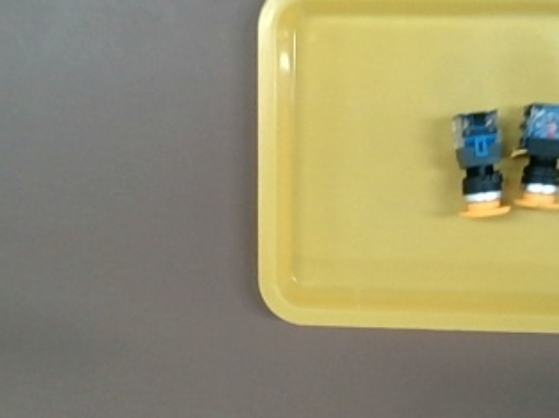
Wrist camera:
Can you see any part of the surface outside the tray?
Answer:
Yes, a plain greyish-brown surface is visible around it.
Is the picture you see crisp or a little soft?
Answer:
The picture is a little soft, with fine details blurred.
Quick one: depth of point column 239, row 253?
Answer:
22.3 inches
I want to know how far point column 187, row 102 is from the camera.
Answer:
21.9 inches
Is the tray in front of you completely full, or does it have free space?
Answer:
It has plenty of free space.
From this vantage point, how far off is the yellow tray at column 321, row 128?
Answer:
21.7 inches
Give me the range from the camera to point column 349, row 13.
Answer:
21.1 inches
